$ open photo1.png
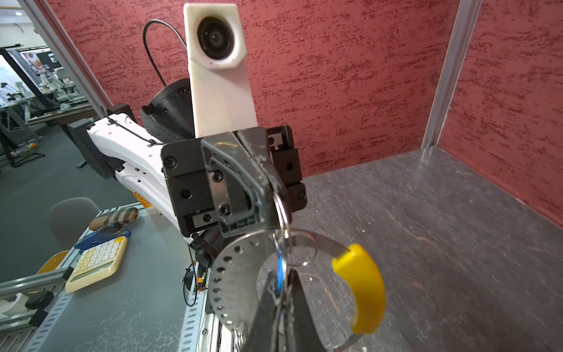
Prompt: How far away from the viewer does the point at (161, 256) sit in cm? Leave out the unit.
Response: 56.5

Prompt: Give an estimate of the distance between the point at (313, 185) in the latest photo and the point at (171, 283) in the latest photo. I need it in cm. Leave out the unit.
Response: 48.2

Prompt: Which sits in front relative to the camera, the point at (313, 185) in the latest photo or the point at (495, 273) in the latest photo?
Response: point at (495, 273) in the latest photo

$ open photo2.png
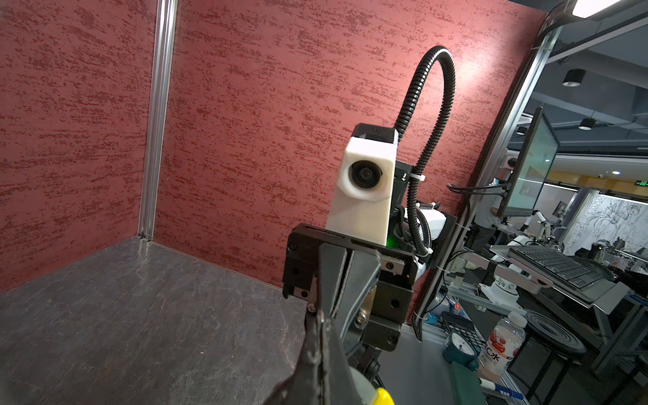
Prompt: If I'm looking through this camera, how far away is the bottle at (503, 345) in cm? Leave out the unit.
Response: 64.8

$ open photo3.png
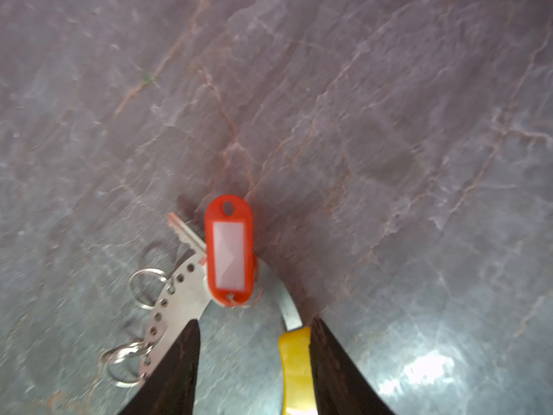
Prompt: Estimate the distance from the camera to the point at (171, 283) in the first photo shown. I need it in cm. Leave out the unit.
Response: 49.8

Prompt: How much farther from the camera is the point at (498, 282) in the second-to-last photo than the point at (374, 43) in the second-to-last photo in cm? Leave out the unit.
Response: 50.8

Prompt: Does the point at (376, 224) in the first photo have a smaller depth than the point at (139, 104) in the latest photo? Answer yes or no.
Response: No

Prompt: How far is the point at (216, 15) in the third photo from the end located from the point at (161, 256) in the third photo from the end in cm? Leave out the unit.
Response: 62.4

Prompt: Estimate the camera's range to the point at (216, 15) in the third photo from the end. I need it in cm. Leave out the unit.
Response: 11.6

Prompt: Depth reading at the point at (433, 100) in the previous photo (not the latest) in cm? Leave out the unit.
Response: 65.7

